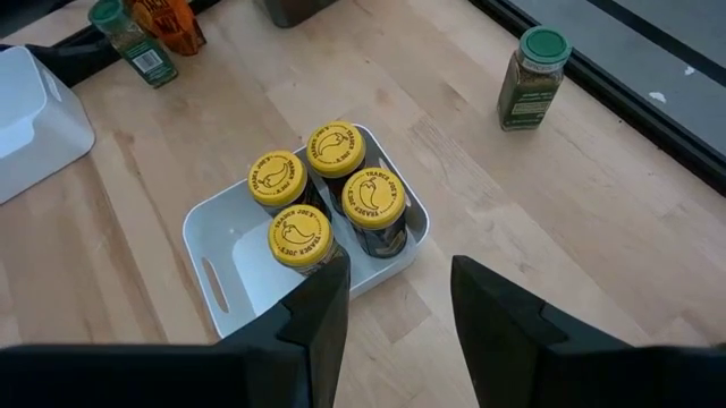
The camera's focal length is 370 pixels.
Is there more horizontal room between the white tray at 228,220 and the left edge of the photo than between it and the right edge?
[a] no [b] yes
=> a
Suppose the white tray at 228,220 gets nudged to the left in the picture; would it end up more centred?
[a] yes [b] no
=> b
